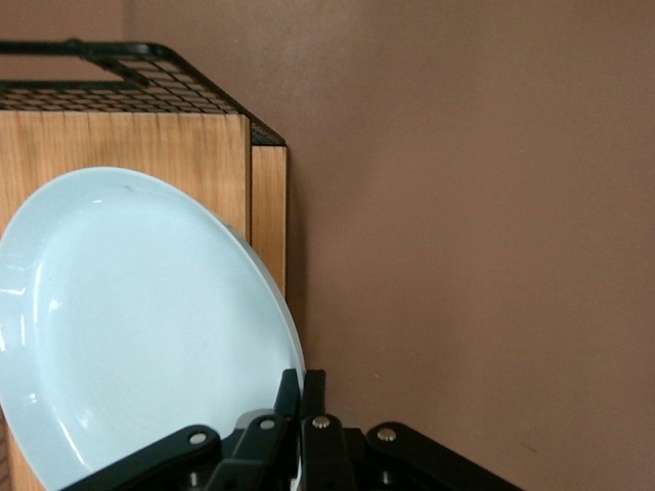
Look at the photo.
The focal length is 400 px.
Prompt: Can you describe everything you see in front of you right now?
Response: My black gripper is at the bottom, with its fingers at the edge of a shiny, pale dish. Behind the dish are light wooden panels and a black wire mesh piece, and the rest of the view is a plain brown surface.

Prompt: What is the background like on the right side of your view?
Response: It is a plain, smooth brown surface.

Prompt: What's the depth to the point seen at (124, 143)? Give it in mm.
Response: 211 millimetres

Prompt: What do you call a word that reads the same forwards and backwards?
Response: A palindrome

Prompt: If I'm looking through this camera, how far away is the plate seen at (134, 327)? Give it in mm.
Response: 199 millimetres

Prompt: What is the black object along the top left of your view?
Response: A wire mesh basket or rack

